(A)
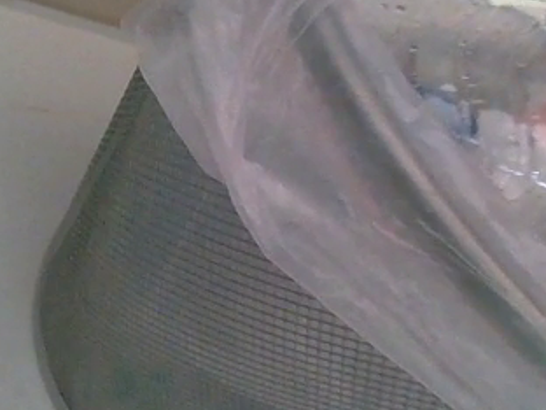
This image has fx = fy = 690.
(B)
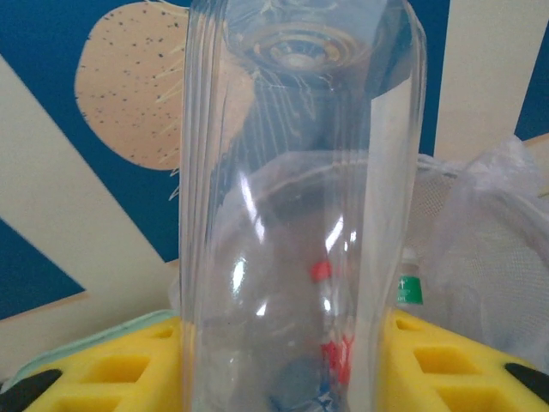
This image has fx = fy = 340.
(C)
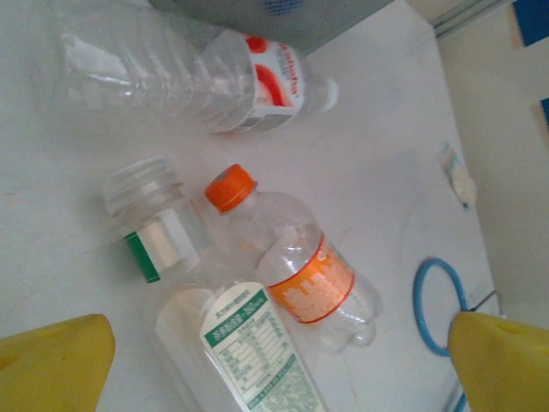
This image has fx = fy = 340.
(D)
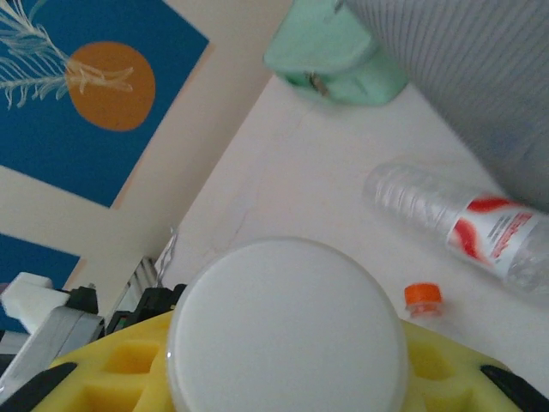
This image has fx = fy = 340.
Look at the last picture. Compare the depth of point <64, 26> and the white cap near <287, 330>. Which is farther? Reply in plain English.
point <64, 26>
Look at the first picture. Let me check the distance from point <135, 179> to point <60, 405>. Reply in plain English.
roughly 18 cm
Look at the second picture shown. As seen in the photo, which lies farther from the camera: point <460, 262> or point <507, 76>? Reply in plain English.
Point <507, 76> lies farther out.
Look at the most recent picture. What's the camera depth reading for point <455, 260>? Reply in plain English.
The depth is 32 cm.
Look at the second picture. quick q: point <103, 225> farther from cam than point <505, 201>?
Yes.
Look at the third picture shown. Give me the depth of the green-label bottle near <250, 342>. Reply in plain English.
I'd say 17 cm.
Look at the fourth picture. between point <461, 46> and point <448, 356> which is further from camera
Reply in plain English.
Point <461, 46> is further away.
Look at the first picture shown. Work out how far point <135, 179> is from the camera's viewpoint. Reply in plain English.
Its depth is about 21 cm.
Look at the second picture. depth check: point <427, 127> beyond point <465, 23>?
Yes.
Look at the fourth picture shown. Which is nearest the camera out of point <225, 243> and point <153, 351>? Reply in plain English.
Point <153, 351> is nearer the lens.
